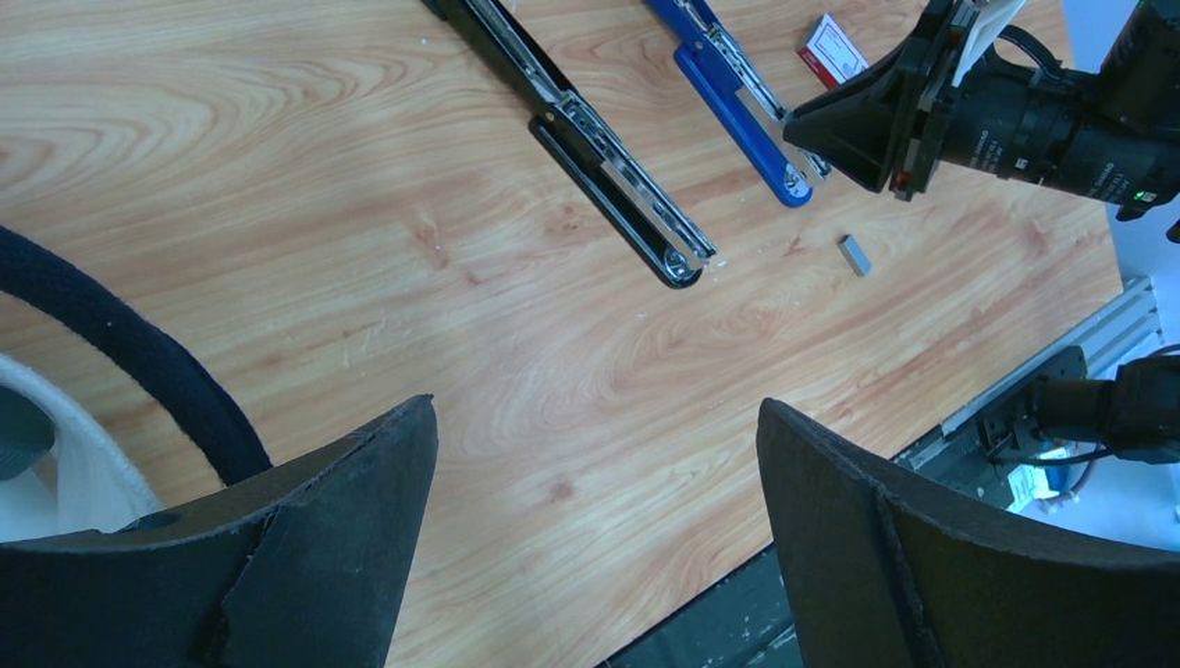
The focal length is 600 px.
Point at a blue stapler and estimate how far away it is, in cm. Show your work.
Location: (714, 63)
Opposite edges: (714, 111), (759, 77)
Size in pixels = sqrt((759 - 714)^2 + (111 - 77)^2) = 56 px
Actual size: about 3.8 cm
Depth = focal length * actual size / size in pixels = 600 * 3.8 / 56 = 40.7 cm
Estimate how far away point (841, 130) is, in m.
0.38
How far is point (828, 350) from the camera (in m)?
0.49
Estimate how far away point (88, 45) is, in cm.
27.6
